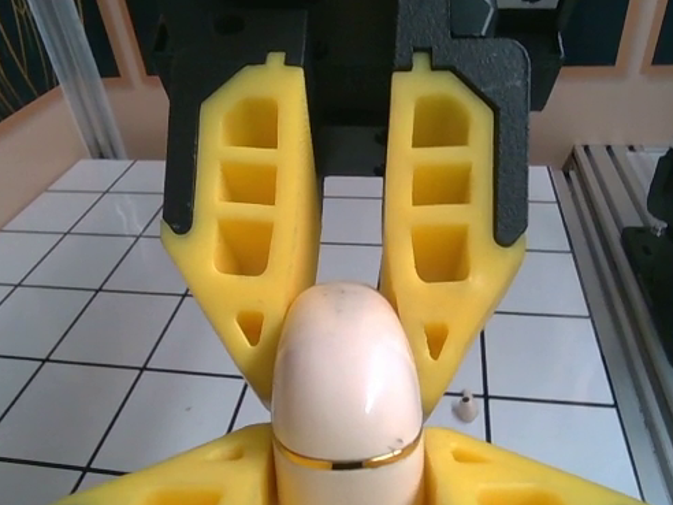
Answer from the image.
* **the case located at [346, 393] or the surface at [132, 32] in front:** The case located at [346, 393]
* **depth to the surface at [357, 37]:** 12.3 centimetres
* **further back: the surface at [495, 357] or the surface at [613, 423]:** The surface at [495, 357]
